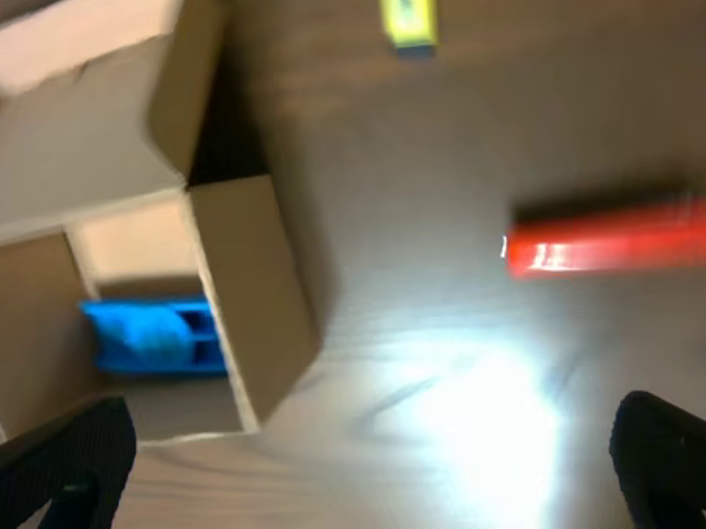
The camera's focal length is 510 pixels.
Q: Lateral shift needed to align the end effector with the box located at (49, 203) (mm)? Reply in plain English.
A: Maybe 177 mm to the left.
Q: How far does the hand need to go straight ahead to be even with the box located at (49, 203) (mm)? Reply in plain English.
A: 189 mm along the approach axis.
